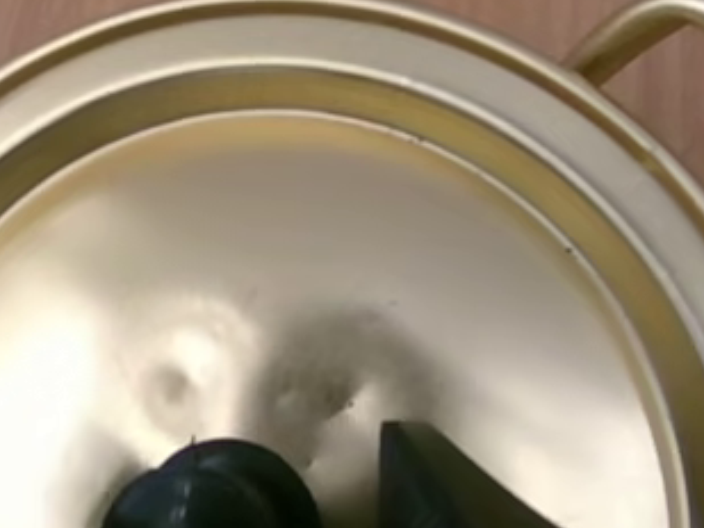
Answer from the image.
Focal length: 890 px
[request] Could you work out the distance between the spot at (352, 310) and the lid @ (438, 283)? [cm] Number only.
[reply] 1.4
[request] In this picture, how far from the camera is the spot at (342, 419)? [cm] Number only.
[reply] 13.8
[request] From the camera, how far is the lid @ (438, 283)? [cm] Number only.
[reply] 13.9
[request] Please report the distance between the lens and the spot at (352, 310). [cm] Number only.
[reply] 14.0
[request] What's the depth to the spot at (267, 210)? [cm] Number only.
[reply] 14.3
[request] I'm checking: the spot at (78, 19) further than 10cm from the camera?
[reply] yes
